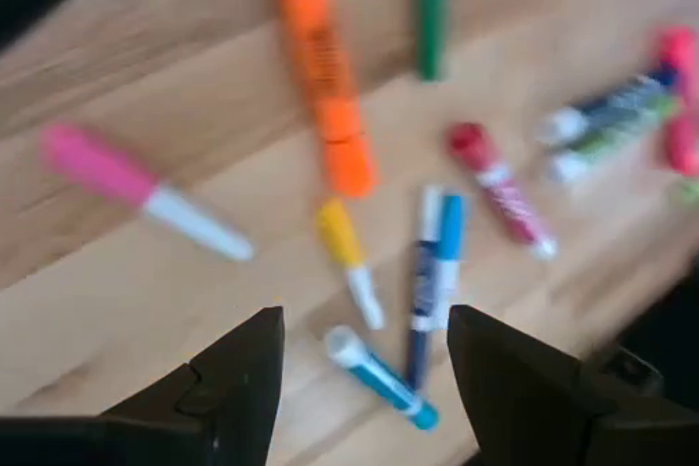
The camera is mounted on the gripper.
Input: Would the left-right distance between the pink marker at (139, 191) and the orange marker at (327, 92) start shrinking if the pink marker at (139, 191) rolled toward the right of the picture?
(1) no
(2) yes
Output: (2)
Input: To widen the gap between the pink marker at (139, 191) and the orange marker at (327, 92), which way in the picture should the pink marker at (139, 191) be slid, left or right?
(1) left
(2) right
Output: (1)
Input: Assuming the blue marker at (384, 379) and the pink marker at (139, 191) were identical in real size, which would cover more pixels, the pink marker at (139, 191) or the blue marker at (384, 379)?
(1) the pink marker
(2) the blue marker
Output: (1)
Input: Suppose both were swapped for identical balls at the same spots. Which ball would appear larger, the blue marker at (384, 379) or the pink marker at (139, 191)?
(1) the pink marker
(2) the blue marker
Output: (1)
